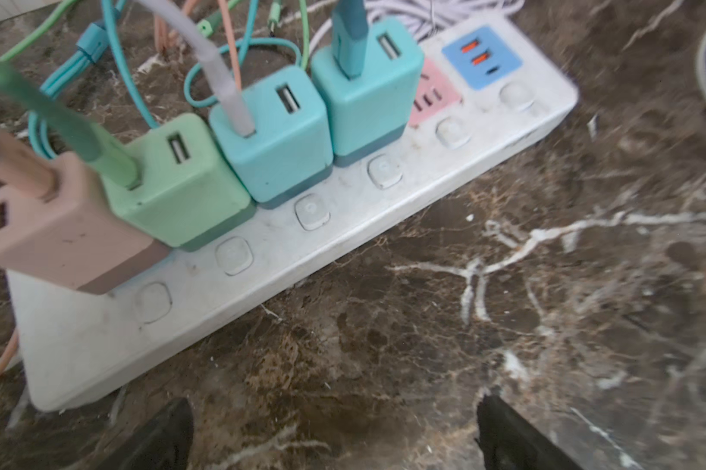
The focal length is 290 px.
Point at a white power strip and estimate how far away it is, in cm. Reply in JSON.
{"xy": [327, 223], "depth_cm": 14.0}
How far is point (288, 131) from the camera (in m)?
0.10
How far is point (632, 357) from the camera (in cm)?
14.5
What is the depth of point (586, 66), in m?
0.20
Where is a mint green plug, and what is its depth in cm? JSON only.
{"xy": [179, 188], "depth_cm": 10.0}
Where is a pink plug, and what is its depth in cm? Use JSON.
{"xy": [59, 232], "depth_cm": 9.7}
